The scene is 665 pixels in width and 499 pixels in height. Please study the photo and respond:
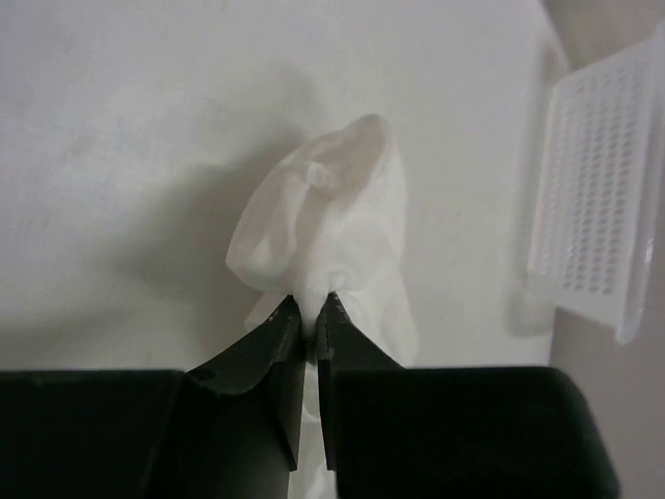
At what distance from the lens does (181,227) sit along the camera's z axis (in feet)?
0.536

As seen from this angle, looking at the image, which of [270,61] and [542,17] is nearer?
[270,61]

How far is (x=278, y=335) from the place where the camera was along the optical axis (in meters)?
0.098

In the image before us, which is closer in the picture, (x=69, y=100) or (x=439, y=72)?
(x=69, y=100)

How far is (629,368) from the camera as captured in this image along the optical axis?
0.614 meters

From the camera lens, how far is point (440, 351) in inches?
14.01

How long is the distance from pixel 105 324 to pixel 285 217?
75 mm

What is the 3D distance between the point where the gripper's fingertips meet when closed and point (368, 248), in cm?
3.2

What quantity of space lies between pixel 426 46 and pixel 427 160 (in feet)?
0.267

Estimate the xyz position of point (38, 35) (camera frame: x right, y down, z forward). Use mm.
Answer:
(-88, -67, 123)

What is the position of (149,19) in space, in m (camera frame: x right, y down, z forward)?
(-0.064, -0.086, 0.147)

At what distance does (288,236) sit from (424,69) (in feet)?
0.703

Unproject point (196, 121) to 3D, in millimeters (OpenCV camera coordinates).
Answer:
(-52, -55, 164)

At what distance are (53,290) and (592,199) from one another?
0.507m

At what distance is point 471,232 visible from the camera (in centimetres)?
38.2

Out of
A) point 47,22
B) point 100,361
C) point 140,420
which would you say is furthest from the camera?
point 100,361

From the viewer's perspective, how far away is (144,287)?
0.155 meters

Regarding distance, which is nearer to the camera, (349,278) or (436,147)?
(349,278)

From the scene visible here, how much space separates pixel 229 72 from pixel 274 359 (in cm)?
13.8

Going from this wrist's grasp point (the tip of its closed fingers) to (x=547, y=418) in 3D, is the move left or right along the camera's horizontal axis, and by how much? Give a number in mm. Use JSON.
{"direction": "right", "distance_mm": 22}

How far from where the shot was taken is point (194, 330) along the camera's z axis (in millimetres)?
172

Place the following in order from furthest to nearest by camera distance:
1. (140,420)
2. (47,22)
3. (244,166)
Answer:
(244,166) > (47,22) > (140,420)

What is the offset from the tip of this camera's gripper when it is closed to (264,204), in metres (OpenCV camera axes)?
(-0.019, -0.037, 0.009)

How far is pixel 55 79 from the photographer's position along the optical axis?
12.7cm

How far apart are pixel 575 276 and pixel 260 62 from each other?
427 millimetres

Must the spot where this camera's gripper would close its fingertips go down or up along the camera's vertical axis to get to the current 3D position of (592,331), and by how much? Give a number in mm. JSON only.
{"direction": "down", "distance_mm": 106}

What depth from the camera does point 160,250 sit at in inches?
6.22
